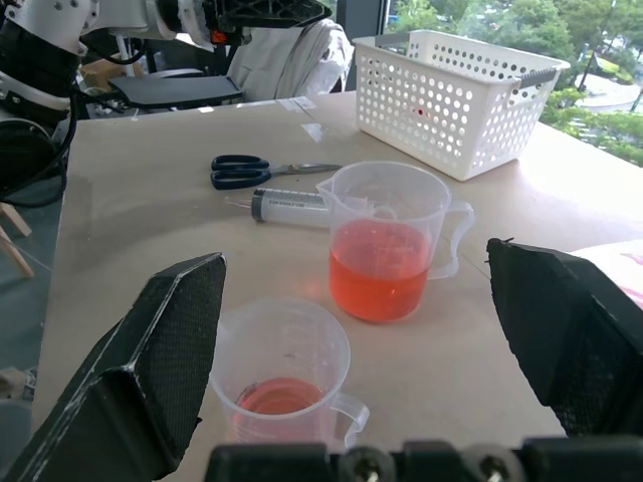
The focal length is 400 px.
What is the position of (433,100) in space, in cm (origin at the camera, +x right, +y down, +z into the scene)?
(15.0, -17.2, 48.4)

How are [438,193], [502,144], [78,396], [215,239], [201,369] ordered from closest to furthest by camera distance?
1. [78,396]
2. [201,369]
3. [438,193]
4. [215,239]
5. [502,144]

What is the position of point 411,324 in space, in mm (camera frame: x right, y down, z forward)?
(80, 68, 316)

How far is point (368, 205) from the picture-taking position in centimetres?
34.2

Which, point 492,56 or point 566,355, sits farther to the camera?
point 492,56

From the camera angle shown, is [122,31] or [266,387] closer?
[266,387]

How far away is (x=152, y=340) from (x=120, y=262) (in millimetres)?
349

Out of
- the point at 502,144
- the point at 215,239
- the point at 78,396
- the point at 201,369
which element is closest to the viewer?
the point at 78,396

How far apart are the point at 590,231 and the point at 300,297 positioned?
320 mm

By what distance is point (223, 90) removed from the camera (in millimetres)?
979

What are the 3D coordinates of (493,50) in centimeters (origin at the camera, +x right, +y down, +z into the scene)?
(25.9, -27.0, 55.4)

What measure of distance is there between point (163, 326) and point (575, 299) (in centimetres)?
7.1

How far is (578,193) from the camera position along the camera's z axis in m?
0.47

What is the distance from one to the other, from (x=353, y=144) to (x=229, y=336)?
0.43m

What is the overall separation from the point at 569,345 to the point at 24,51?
0.41m

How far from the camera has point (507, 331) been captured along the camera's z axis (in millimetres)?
89

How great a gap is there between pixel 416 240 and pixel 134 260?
10.36 inches

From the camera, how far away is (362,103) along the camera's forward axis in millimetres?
605

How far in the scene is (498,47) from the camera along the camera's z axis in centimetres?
54.8

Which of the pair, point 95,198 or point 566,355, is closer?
point 566,355

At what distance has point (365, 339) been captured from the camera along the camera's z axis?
30.5 centimetres

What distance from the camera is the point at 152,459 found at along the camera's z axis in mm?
65

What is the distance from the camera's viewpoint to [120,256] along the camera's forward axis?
381 mm
